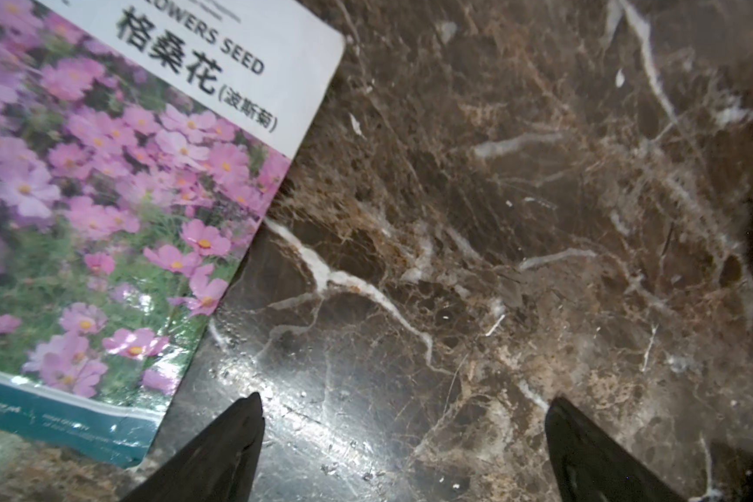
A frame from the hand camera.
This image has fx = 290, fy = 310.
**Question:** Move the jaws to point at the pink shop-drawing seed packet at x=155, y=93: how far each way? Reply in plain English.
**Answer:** Needs 8.0 cm to the left and 8.7 cm up to point at the pink shop-drawing seed packet.

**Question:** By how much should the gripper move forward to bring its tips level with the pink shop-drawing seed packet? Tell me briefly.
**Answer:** 4.4 cm.

